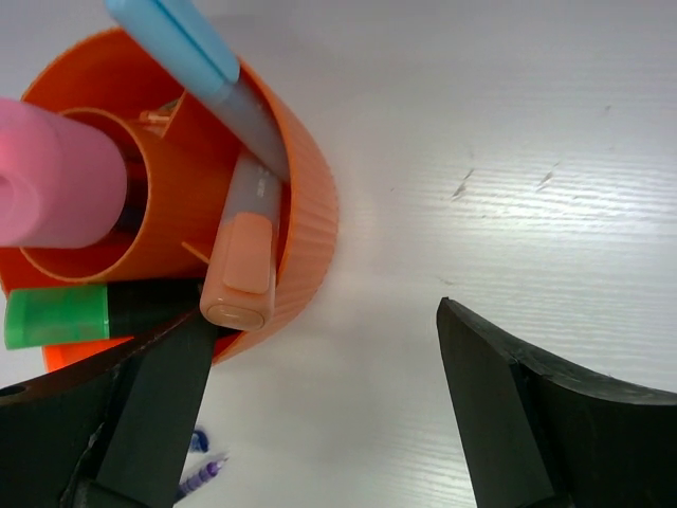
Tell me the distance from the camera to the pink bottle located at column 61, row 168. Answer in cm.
Approx. 11.8cm
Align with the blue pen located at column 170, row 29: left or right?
Left
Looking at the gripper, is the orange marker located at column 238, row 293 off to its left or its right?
Left
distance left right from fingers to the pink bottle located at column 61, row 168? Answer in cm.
Left by 7.4cm
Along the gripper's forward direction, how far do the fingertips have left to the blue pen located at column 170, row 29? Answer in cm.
Approx. 5.1cm
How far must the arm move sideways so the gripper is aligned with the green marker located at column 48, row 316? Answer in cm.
Left by 10.0cm
